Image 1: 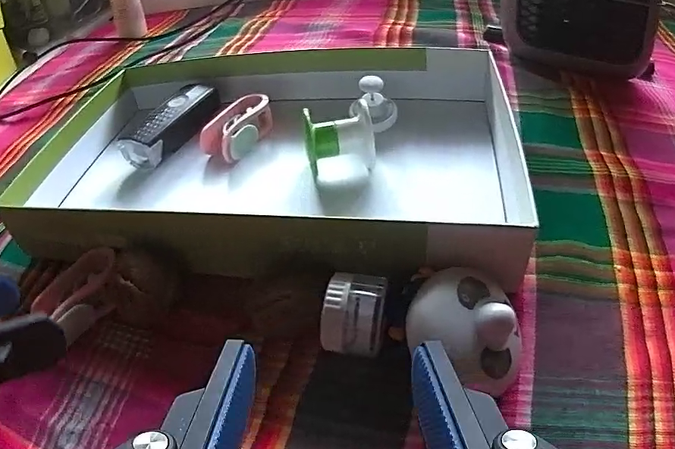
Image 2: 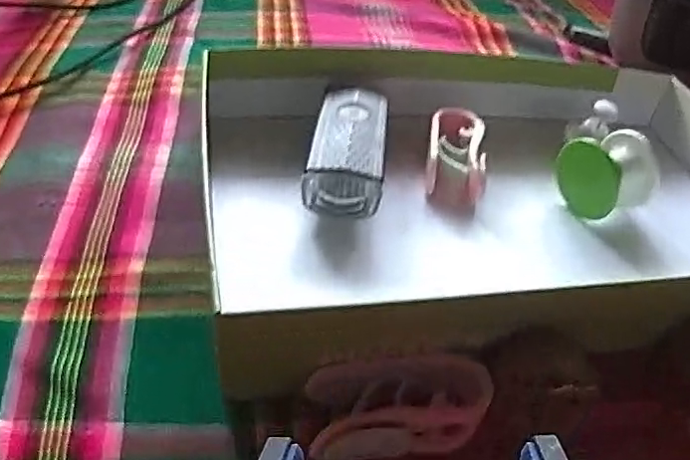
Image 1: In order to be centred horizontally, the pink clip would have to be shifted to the right.
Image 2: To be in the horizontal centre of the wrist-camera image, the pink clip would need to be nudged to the left.
